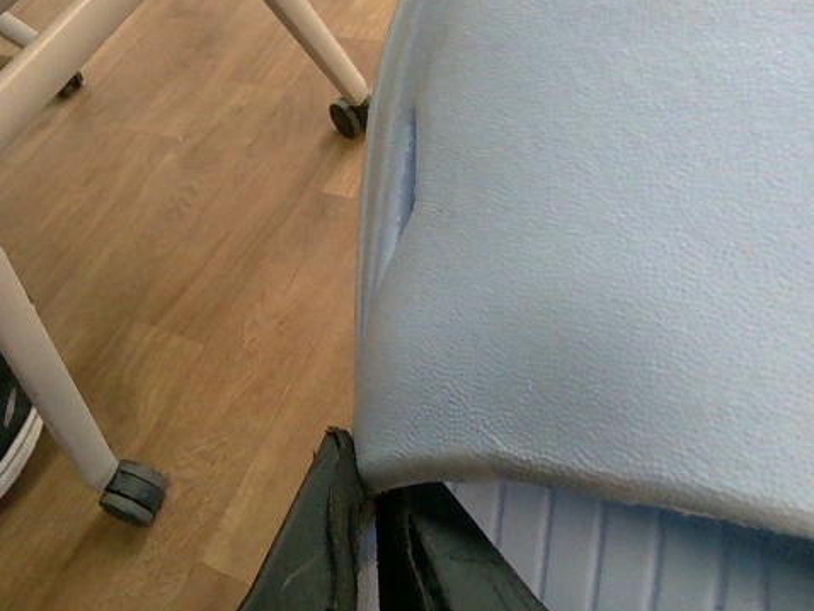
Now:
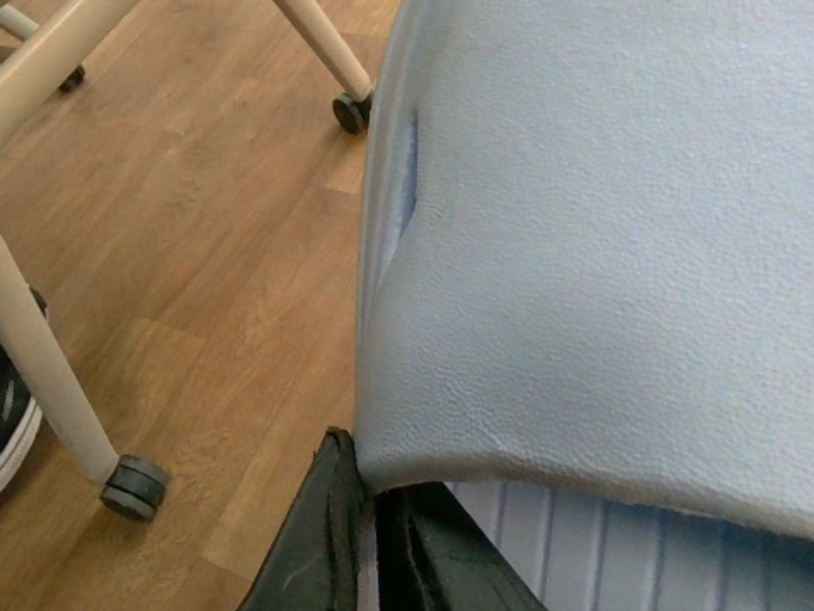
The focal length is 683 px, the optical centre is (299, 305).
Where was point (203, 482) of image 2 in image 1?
[202, 486]
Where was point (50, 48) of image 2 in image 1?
[48, 55]
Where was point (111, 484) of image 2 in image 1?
[110, 489]
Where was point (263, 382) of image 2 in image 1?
[261, 386]
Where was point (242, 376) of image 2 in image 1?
[241, 381]
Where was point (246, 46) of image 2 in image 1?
[243, 51]
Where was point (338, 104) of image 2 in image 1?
[335, 109]
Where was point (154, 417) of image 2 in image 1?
[152, 422]
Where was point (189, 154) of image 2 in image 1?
[187, 159]
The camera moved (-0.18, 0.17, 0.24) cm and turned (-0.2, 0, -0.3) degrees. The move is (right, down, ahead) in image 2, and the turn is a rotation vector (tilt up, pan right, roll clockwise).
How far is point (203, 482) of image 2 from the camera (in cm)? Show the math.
In image 1: (202, 486)
Lens distortion: small
With the camera's turn undone = (202, 486) rotated by (0.2, 0, 0.3) degrees = (201, 483)
Parallax in x = 201 - 203 = -2 px, too small to triangulate
Depth ≈ 59.9 cm
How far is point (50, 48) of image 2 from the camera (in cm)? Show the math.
In image 1: (48, 55)
Lens distortion: small
With the camera's turn undone = (48, 55) rotated by (0.2, 0, 0.3) degrees = (49, 51)
Parallax in y = 51 - 48 = 3 px, too small to triangulate
Depth ≈ 41.8 cm
